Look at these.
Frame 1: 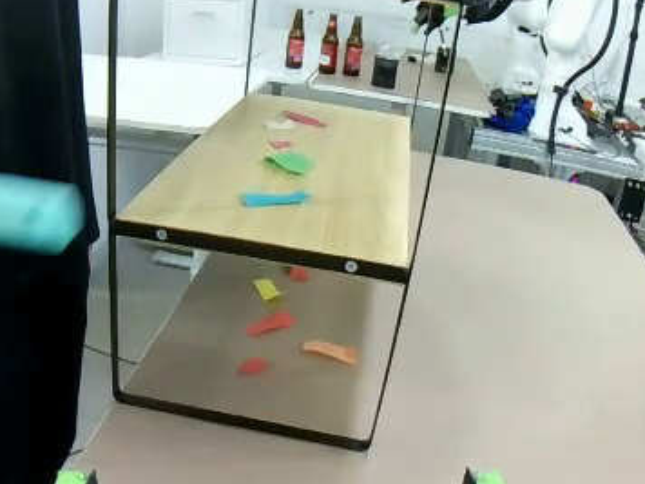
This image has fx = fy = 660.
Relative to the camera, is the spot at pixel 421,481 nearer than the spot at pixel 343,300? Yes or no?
Yes.
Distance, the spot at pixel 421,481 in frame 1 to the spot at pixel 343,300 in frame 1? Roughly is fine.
Roughly 0.26 m.
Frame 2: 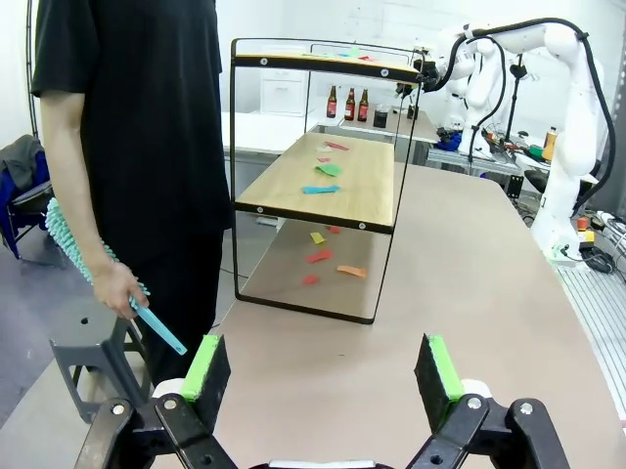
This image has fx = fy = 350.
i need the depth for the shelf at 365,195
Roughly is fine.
Roughly 0.48 m.
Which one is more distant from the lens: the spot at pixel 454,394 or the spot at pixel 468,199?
The spot at pixel 468,199.
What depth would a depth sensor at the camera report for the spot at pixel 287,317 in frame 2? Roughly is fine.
Roughly 0.50 m.
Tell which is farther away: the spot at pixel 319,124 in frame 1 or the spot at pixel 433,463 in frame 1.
The spot at pixel 319,124 in frame 1.
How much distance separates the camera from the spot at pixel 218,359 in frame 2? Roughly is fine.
Roughly 0.13 m.
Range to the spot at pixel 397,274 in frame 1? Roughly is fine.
Roughly 0.42 m.
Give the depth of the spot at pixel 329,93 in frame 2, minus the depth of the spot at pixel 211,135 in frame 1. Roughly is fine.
1.78 m.
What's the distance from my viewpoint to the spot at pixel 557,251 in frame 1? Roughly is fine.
Roughly 0.89 m.
